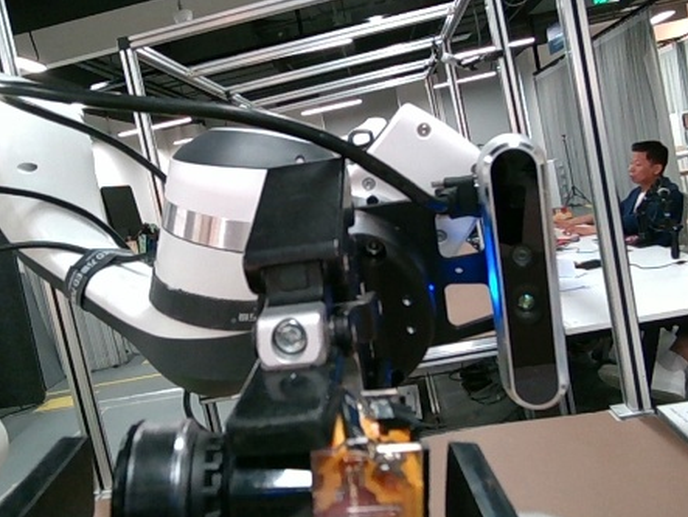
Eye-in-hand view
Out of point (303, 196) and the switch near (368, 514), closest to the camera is the switch near (368, 514).
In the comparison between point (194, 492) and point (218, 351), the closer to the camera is point (194, 492).
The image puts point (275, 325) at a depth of 172 millimetres.
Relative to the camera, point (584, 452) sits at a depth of 1127 millimetres.
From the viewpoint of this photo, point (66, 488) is 132 millimetres away.
